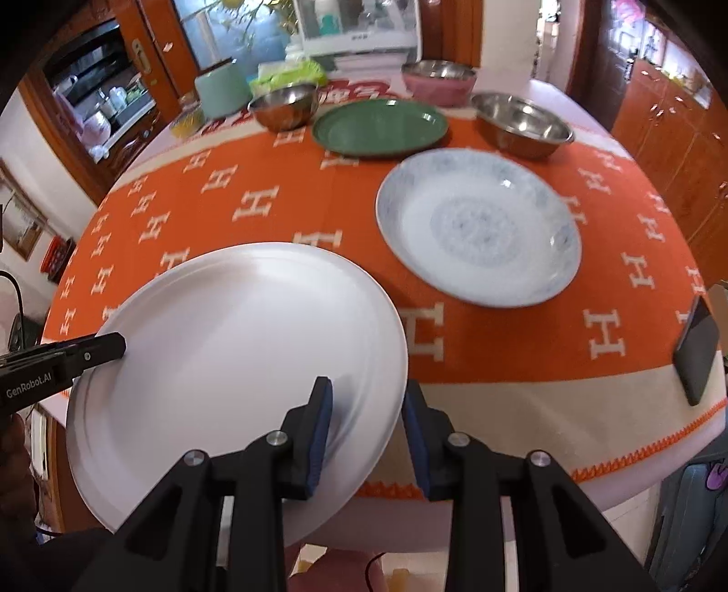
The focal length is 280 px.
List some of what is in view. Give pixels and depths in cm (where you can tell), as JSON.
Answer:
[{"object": "mint canister", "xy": [220, 91]}, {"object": "pink bowl", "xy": [439, 83], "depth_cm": 28.5}, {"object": "green plate", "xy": [380, 127], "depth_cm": 31.0}, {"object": "tissue pack", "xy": [291, 75]}, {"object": "black phone", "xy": [696, 350]}, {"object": "blue-patterned white plate", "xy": [478, 227], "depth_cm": 21.9}]

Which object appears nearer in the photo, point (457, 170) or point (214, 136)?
point (457, 170)

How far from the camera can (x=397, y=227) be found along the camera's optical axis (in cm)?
21.6

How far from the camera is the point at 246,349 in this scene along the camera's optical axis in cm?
16.6

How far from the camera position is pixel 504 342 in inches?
7.13

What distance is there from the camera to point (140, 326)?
17.0 cm

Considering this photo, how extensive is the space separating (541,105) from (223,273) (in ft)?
2.08

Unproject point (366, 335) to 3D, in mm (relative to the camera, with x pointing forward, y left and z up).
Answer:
(142, 0, -11)

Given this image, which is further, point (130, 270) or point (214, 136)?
point (214, 136)

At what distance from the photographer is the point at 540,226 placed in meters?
0.21

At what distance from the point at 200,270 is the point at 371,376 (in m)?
0.16

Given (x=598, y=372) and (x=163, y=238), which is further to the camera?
(x=163, y=238)

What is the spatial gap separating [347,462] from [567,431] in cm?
16.4

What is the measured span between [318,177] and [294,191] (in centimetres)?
3.1

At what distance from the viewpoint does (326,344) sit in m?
0.15

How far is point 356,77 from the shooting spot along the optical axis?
445mm

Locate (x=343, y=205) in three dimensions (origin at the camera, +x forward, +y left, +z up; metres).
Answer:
(0.254, 0.021, 0.104)

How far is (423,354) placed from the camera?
7.27 inches
